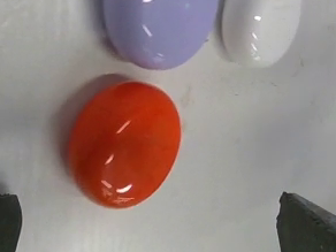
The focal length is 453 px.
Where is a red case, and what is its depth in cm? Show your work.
Pixel: (123, 144)
Edge pixels: (94, 202), (152, 86)
Size in the image = √((152 − 94)² + (202 − 86)²) = 130 px
True size ≈ 4.7 cm
Depth = focal length × true size ÷ size in the image = 453 × 4.7 ÷ 130 = 16.4 cm
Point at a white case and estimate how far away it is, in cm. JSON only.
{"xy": [263, 12], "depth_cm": 19.9}
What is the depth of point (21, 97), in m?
0.143
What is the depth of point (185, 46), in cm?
16.4
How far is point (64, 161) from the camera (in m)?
0.166
